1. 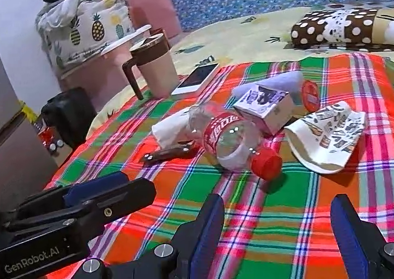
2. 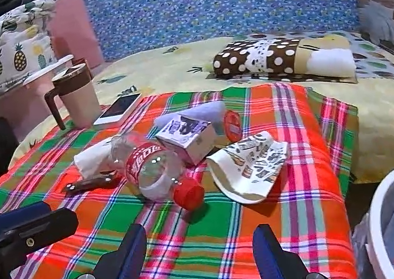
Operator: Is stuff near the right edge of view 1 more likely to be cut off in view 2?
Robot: No
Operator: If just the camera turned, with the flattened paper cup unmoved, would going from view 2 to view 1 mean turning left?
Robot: Yes
